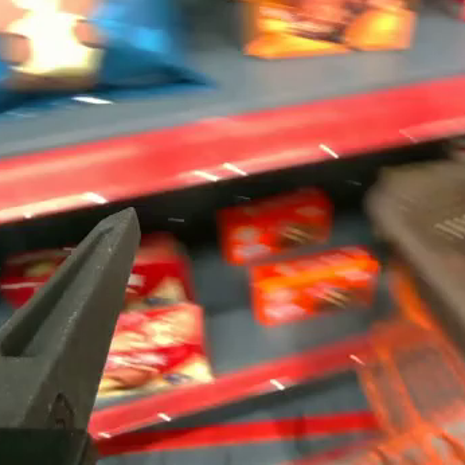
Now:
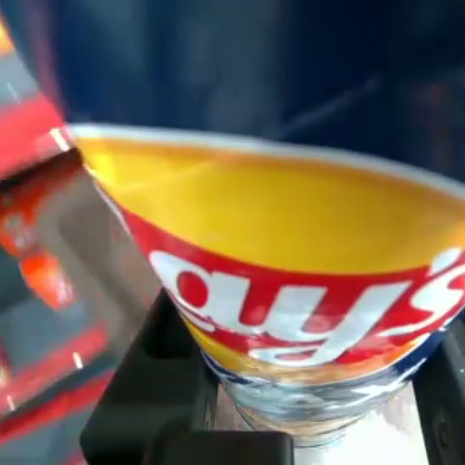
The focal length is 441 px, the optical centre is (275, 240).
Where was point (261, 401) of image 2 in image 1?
out of view
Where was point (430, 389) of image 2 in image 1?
on the gripper
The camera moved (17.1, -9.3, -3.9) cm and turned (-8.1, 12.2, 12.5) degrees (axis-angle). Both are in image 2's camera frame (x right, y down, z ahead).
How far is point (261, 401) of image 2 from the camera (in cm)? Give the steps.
Same point in image 1: out of view, so can't triangulate
Estimated depth: about 8.6 cm
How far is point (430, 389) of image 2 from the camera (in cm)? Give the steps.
Same point in image 1: it moves with the camera, so can't triangulate
Estimated depth: about 8.7 cm
